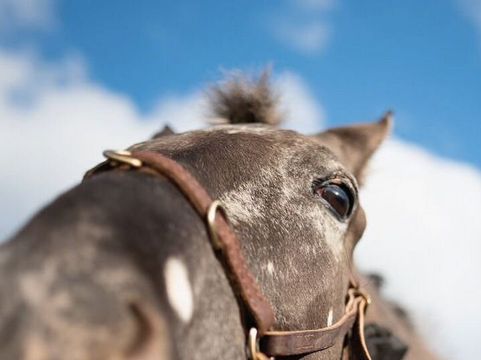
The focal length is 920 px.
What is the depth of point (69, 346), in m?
0.69
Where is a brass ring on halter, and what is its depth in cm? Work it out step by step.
Pixel: (213, 224)
Endpoints: (215, 200), (217, 250)
Apparent size = √((217 - 215)² + (250 - 200)²) = 50 px
Real size ≈ 4.5 cm
Depth = focal length × real size / apparent size = 920 × 4.5 / 50 = 82.8 cm
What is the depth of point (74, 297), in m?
0.70
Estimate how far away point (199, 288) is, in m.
0.80
